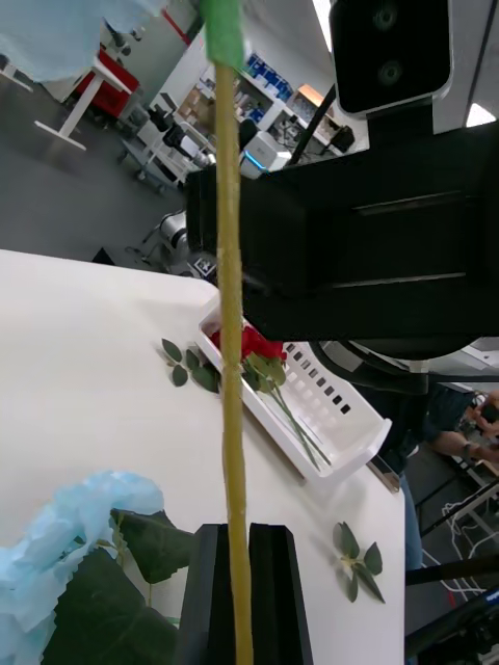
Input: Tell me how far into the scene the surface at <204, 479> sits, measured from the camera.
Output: approximately 19.1 in
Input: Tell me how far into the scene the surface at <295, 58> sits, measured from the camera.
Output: approximately 213.0 in
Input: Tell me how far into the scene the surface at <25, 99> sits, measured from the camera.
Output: approximately 162.3 in
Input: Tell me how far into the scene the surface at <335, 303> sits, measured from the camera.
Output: approximately 5.7 in
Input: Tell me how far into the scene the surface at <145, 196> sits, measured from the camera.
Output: approximately 178.8 in
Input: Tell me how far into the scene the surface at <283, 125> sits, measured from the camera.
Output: approximately 217.8 in
